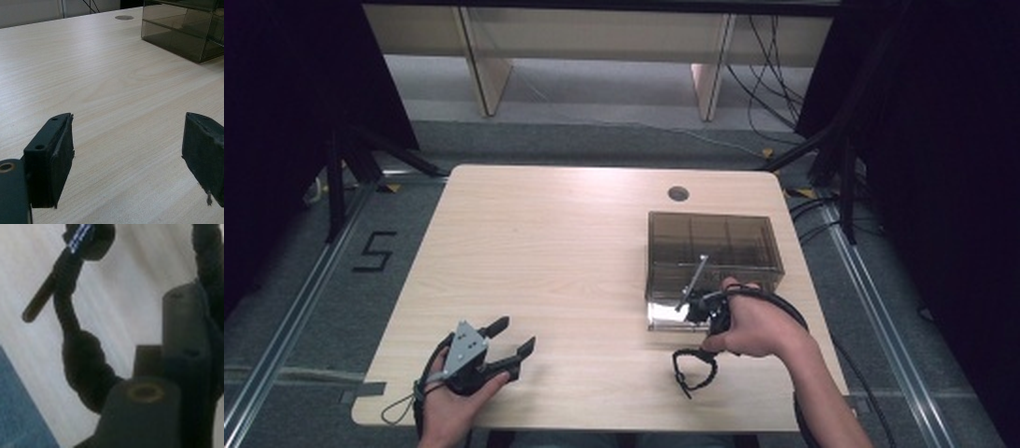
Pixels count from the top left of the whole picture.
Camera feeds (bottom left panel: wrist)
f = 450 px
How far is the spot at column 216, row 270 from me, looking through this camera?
8.9 centimetres
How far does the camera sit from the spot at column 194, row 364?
7.5 centimetres
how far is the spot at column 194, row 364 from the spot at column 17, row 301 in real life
12.1 centimetres
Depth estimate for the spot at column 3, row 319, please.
18.8 centimetres
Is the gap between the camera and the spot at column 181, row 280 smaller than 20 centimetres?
yes
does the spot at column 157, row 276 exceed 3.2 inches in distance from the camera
yes
